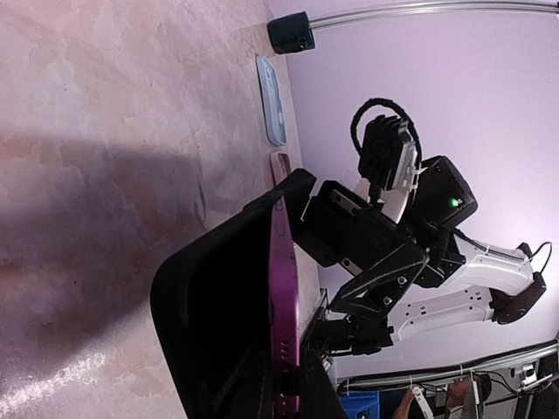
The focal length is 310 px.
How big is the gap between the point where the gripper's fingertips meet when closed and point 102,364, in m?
0.09

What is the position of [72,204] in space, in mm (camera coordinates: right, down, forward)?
(-97, -2, 121)

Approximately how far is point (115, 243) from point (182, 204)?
7.4cm

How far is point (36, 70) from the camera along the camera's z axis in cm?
9.9

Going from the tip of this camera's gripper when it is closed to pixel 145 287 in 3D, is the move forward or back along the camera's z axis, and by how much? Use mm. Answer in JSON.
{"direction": "forward", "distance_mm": 68}

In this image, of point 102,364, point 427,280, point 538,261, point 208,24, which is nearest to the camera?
point 102,364

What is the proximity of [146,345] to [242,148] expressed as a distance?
24.8cm

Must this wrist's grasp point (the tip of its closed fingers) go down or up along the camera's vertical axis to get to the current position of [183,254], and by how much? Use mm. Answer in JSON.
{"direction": "up", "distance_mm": 37}

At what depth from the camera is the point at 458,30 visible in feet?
2.20

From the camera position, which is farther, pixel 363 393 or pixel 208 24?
pixel 363 393

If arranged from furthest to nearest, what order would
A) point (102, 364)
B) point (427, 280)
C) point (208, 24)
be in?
point (427, 280) > point (208, 24) > point (102, 364)

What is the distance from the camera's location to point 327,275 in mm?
777

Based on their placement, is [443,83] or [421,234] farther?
[443,83]

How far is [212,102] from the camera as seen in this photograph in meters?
0.28

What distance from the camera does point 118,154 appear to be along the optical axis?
0.510 ft

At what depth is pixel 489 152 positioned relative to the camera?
660 millimetres

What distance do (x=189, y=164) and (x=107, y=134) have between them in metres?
0.09

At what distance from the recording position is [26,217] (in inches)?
3.75

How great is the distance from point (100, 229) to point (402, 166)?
0.21 m

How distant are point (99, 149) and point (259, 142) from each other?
0.29 meters

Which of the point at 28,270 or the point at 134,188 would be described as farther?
the point at 134,188

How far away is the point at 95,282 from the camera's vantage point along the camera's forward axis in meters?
0.13

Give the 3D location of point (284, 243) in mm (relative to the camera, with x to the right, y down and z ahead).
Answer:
(1, 11, 97)

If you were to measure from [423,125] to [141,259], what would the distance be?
2.438 ft

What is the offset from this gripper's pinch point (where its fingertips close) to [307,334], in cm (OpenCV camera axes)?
(4.7, 16.7, 41.4)

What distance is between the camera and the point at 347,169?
76.2 cm

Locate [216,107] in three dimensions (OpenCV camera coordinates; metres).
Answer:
(-0.064, -0.102, 0.292)
